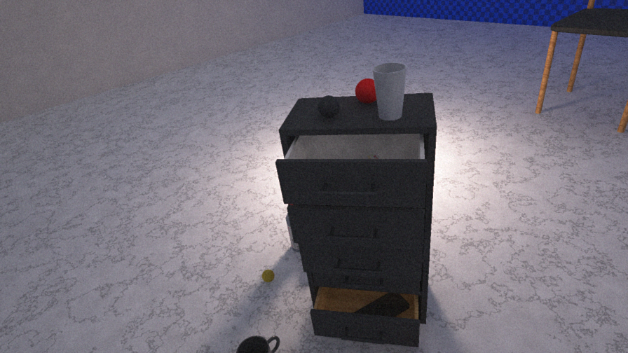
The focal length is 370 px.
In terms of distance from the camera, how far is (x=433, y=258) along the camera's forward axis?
1.266m

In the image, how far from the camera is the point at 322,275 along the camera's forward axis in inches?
40.38

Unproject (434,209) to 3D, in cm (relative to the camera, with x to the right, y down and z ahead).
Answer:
(47.7, 12.9, 148.2)

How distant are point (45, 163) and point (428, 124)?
2454mm

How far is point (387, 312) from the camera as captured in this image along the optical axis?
1.082 metres

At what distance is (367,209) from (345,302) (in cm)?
49.3

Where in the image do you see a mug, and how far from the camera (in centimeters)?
(258, 344), 102.3 centimeters

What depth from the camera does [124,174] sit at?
6.742ft

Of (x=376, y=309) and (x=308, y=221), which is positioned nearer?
(x=308, y=221)

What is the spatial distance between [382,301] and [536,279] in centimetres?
48.2

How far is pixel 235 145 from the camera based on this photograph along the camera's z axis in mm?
2187

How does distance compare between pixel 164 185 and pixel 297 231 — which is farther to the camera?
pixel 164 185

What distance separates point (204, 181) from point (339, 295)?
3.363ft

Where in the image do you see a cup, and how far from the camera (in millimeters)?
[390,89], 738 millimeters

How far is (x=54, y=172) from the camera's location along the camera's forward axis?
2187mm

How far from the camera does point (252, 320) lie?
114.9 cm

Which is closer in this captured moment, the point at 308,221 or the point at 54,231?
the point at 308,221

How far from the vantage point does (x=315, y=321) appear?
1025 mm

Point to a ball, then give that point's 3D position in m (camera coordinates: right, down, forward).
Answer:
(268, 275), at (-0.153, 0.331, 1.246)

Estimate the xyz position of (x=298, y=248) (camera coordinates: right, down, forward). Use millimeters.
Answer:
(-58, 265, 1363)
